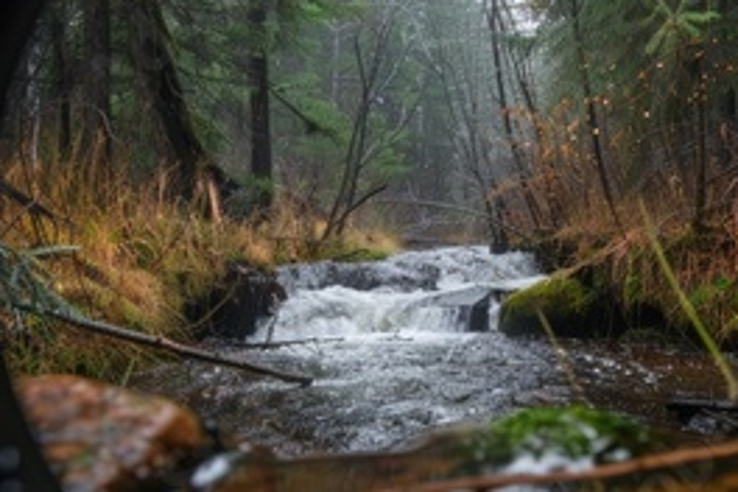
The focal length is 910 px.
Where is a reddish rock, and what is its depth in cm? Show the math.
Position in the image: (110, 437)
Opposite edges: (23, 406), (191, 462)
Size in the image = sqrt((191 - 23)^2 + (462 - 406)^2) = 177 px
Actual size: about 37.2 cm
Distance = focal length * actual size / size in the image = 910 * 37.2 / 177 = 191.3 cm
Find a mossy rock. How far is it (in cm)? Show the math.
Position in the image: (560, 437)
Opposite edges: (468, 440), (655, 434)
Size in the image = sqrt((655 - 468)^2 + (440 - 434)^2) = 187 px
Actual size: about 43.7 cm
Distance = focal length * actual size / size in the image = 910 * 43.7 / 187 = 212.7 cm
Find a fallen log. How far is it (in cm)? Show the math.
Position in the image: (163, 345)
Opposite edges: (15, 306), (311, 381)
Size in the image = sqrt((311 - 15)^2 + (381 - 306)^2) = 305 px
Actual size: about 93.0 cm
Distance = focal length * actual size / size in the image = 910 * 93.0 / 305 = 277.5 cm
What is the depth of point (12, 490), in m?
1.426
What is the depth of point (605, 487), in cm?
194.0
